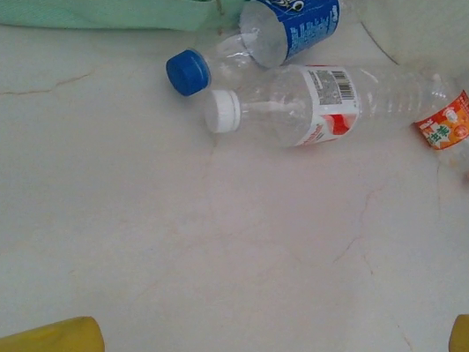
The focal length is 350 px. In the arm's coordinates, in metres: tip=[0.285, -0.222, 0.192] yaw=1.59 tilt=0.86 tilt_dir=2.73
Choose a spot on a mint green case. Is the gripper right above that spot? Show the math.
Mint green case: pixel (185, 11)
Going straight down, the gripper lands at: (166, 324)
Error right in the image: about -0.013 m, after correcting for the viewing angle (in raw pixels, the point is right of the landing spot)
Error up in the image: about 0.226 m
Image right, in the arm's axes = (cos(yaw), sin(yaw)) = (cos(1.59), sin(1.59)) = (-0.019, 1.000)
Image up, in the arm's axes = (-sin(yaw), cos(yaw)) = (-1.000, -0.019)
Move = error right * image right + error up * image up = -0.013 * (-0.019, 1.000) + 0.226 * (-1.000, -0.019) = (-0.226, -0.017) m
Goal = tip + move = (0.285, -0.222) + (-0.226, -0.017) = (0.059, -0.239) m
Length of the move = sqrt((-0.226)^2 + (-0.017)^2) = 0.227 m
Lined up (within 0.02 m)? 0.227 >= 0.02, so no
